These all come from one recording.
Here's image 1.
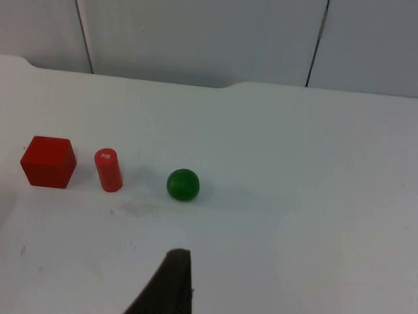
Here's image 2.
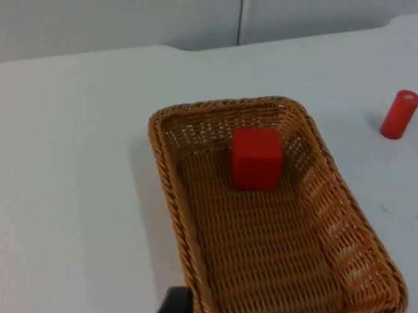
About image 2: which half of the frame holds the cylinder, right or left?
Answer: right
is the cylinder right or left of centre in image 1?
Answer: left
